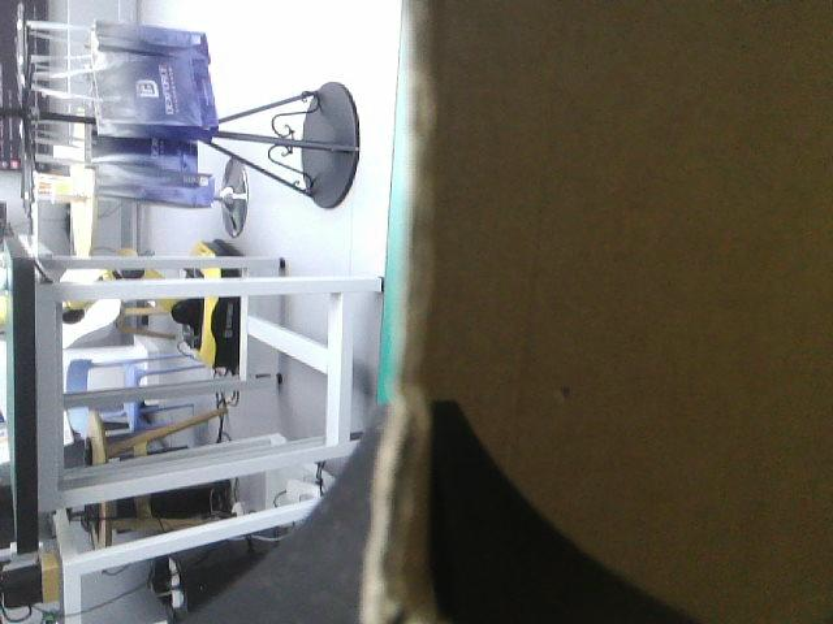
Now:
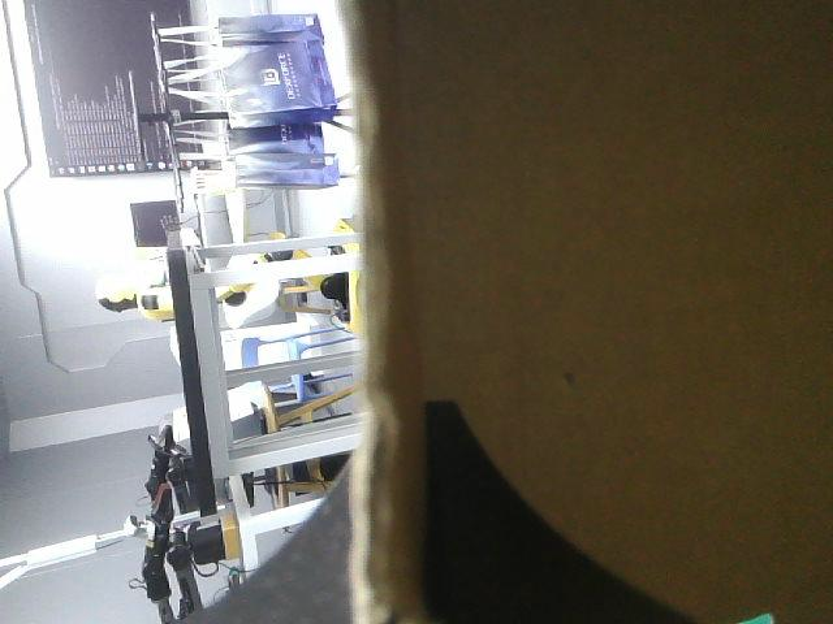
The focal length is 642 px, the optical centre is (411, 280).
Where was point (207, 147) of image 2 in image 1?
[58, 150]
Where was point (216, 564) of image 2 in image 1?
[30, 608]
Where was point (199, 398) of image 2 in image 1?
[32, 421]
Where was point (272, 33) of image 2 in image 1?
[155, 45]
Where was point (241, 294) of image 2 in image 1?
[79, 311]
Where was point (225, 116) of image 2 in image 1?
[91, 121]
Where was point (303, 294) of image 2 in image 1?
[145, 317]
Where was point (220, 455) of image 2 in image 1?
[49, 486]
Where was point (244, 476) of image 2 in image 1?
[69, 510]
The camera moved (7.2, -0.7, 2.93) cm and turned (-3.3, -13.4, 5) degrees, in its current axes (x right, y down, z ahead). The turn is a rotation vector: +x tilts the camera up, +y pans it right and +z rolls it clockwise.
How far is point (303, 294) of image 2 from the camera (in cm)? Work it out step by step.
Same point in image 1: (145, 317)
Lens distortion: small
Without the rotation = (145, 317) rotated by (3.3, 13.4, -5) degrees = (311, 294)
Parallax in x = 311 - 303 = 8 px, too small to triangulate
Estimated depth ~ 513.4 cm
